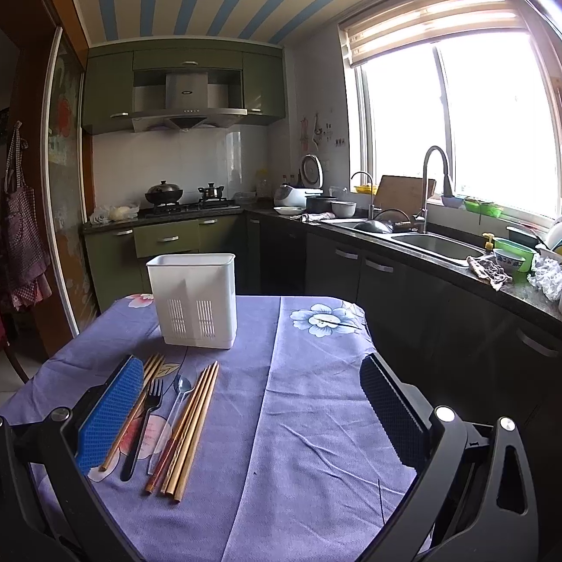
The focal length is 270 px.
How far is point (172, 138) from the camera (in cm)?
216.5
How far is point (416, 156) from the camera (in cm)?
122.0
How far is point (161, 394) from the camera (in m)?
0.35
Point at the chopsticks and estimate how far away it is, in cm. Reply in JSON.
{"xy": [188, 428], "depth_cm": 29.6}
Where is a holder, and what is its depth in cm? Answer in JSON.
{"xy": [193, 301], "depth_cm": 43.4}
